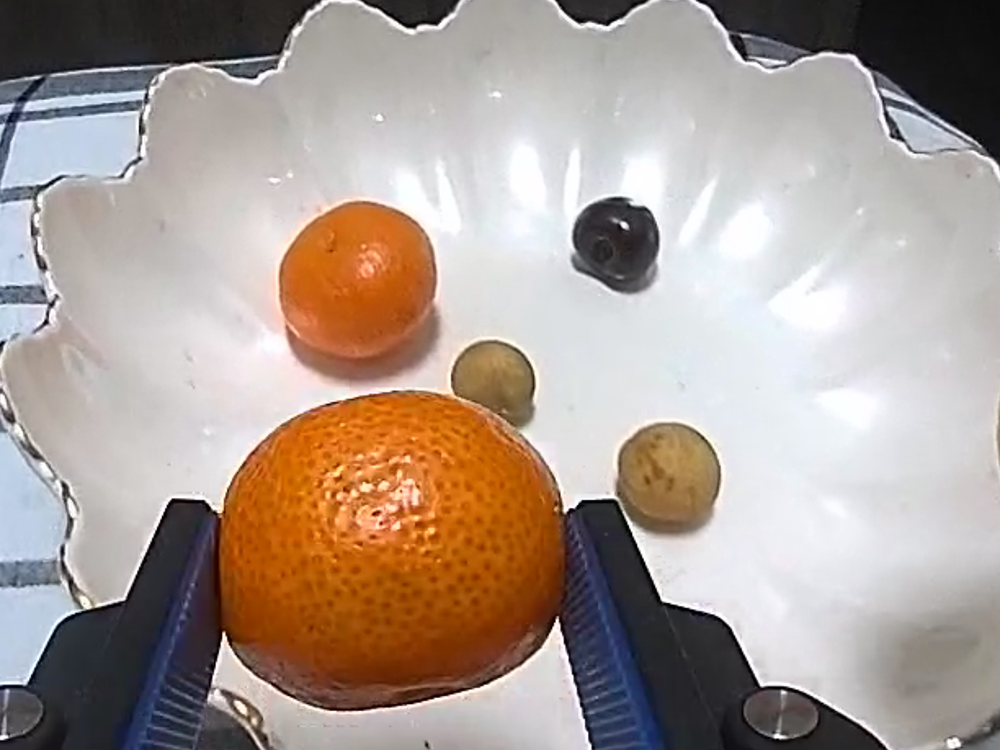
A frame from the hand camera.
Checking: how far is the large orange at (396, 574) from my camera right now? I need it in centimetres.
The large orange at (396, 574) sits about 10.4 centimetres away.
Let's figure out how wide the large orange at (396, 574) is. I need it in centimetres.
Best guess: 3.9 centimetres.
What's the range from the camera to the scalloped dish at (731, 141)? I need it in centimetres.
The depth is 32.5 centimetres.
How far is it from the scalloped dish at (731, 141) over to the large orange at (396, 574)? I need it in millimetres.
Close to 261 millimetres.
